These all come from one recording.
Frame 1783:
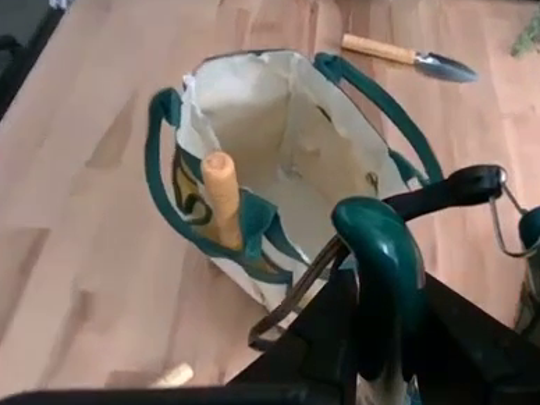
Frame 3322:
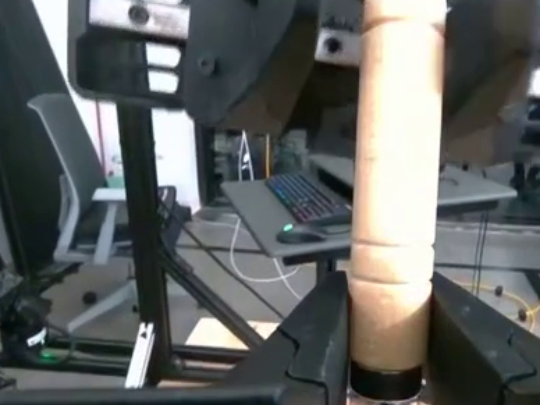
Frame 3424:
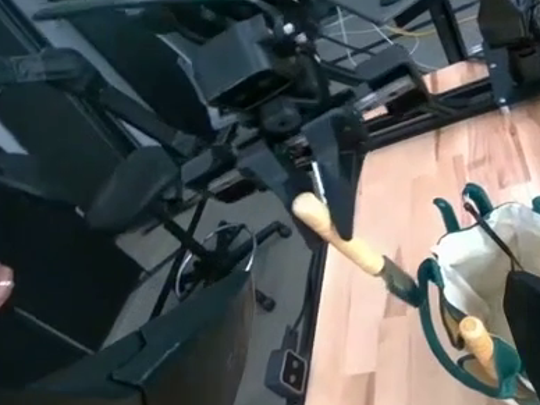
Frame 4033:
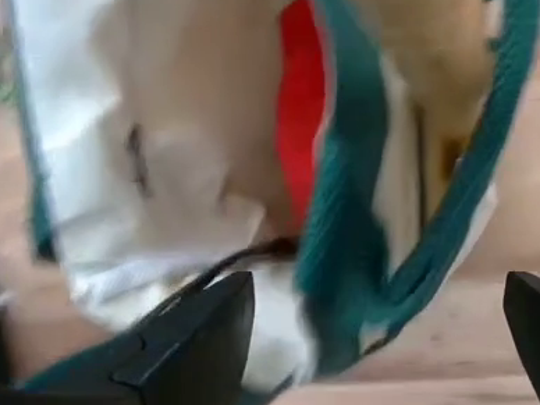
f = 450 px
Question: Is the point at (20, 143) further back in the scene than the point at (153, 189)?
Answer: Yes

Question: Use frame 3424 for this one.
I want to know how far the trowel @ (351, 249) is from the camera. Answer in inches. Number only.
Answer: 11.8

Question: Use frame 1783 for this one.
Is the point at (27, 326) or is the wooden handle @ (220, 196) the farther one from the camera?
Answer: point at (27, 326)

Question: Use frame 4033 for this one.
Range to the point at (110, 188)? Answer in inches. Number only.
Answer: 6.4

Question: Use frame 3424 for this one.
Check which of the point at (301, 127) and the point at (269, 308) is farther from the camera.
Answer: point at (269, 308)

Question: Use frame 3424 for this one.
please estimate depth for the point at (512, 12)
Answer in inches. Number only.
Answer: 22.7

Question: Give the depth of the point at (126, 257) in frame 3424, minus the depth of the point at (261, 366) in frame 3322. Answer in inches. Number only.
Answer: 105.8

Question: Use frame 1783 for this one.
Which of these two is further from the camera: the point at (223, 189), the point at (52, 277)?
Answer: point at (52, 277)

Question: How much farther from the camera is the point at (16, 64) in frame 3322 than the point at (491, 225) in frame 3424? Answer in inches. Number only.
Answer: 89.0

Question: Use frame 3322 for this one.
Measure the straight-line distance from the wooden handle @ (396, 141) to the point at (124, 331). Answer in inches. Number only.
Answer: 100.0

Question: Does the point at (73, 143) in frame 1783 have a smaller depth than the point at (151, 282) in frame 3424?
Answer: Yes

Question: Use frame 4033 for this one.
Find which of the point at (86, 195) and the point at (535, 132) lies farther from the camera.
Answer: point at (535, 132)

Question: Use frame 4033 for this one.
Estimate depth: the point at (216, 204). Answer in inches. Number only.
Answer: 7.7

